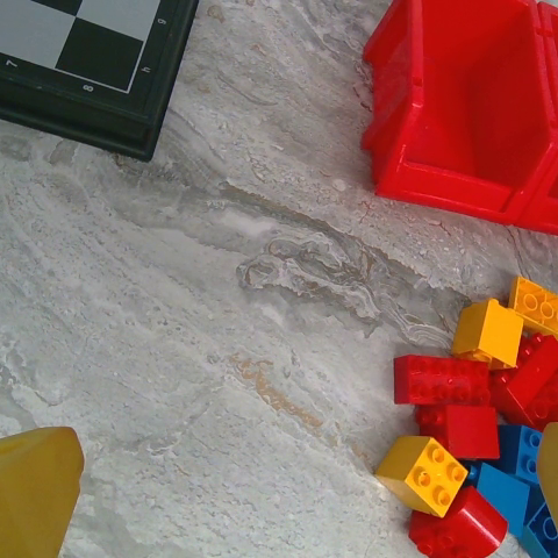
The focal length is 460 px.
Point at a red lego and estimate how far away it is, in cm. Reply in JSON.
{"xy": [426, 380], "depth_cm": 29.9}
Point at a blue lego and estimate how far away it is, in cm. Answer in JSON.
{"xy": [502, 491], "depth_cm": 28.0}
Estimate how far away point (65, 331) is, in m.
0.256
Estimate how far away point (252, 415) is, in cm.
27.6
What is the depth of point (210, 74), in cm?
33.7
